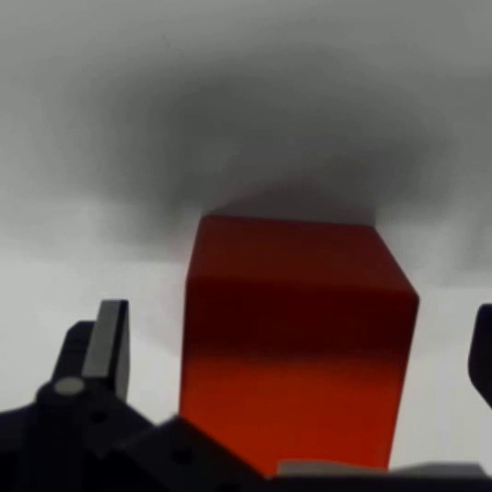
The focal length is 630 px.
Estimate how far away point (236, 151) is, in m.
0.18
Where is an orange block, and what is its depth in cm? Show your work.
Location: (298, 348)
Opposite edges: (182, 340), (408, 356)
Size in the image = √((408 − 182)² + (356 − 340)²) = 227 px
True size ≈ 4.9 cm
Depth = focal length × true size ÷ size in the image = 630 × 4.9 ÷ 227 = 13.6 cm
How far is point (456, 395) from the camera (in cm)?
19.4
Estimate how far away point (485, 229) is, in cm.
17.7
